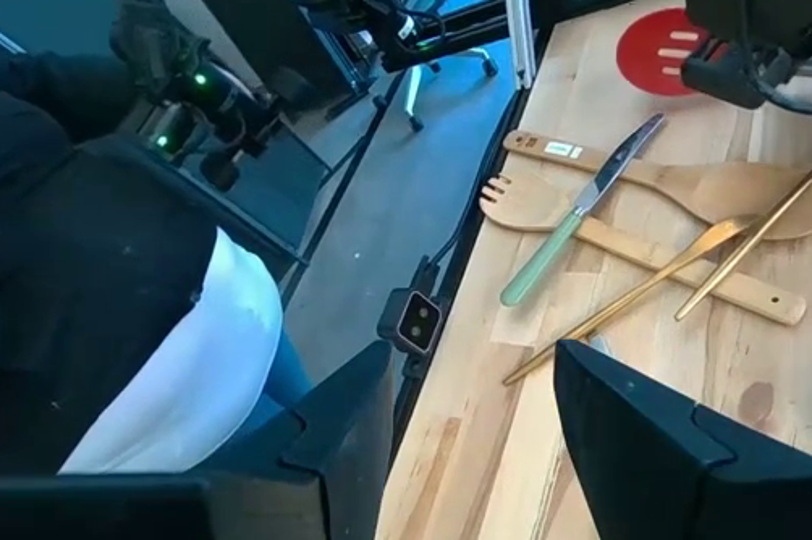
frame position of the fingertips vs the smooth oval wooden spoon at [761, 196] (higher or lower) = lower
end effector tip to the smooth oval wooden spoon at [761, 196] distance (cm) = 35.4
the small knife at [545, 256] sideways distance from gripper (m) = right by 0.085
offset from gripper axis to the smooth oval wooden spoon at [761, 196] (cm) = right by 22.6 / down by 2.6
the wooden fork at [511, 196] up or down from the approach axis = down
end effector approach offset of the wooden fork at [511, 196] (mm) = 412
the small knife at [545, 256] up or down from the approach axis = down
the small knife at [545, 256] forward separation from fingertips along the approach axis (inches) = 12.5
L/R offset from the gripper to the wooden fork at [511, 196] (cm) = right by 6.9
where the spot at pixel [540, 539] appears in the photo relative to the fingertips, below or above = below
